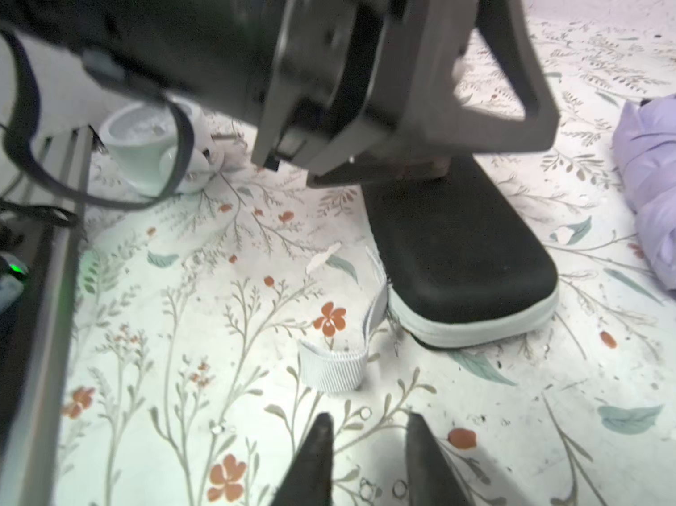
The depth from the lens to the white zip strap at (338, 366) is 13.1 cm.
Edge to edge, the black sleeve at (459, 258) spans 7.7 cm.
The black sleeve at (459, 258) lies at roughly 13.8 cm from the camera.
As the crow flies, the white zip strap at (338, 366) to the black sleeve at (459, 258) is 7.1 cm.
